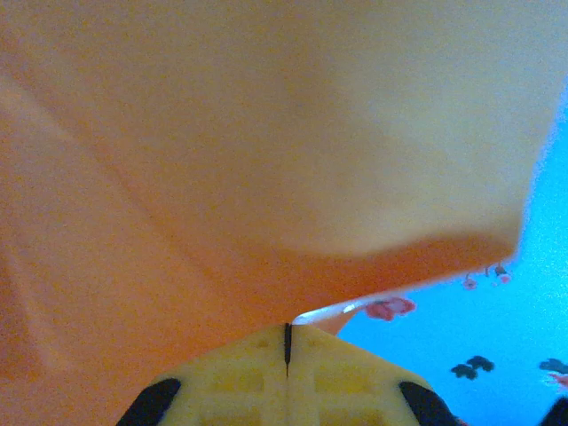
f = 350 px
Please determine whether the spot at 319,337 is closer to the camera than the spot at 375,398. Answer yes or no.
No
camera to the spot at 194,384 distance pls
6 cm from the camera.
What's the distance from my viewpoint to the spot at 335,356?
Its depth is about 7 cm.
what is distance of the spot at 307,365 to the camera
Somewhere near 7 cm.
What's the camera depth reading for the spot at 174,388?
6 cm.
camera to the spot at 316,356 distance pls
I'd estimate 7 cm.
